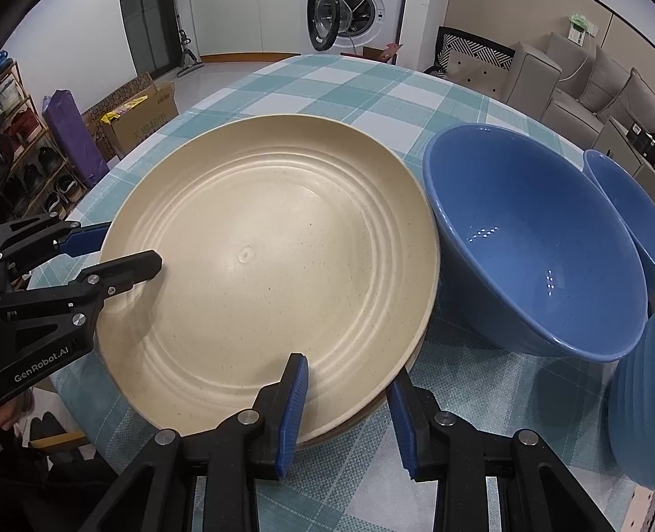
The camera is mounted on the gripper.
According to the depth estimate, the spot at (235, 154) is 18.4cm from the camera.
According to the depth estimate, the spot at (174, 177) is 17.6cm from the camera.
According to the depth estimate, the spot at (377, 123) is 30.7cm from the camera.
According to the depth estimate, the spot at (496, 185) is 18.0cm from the camera.
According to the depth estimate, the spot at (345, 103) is 33.9cm from the camera.
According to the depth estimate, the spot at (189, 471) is 5.9cm from the camera.
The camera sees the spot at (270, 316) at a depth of 14.7cm.
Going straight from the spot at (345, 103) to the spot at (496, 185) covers 24.8cm.
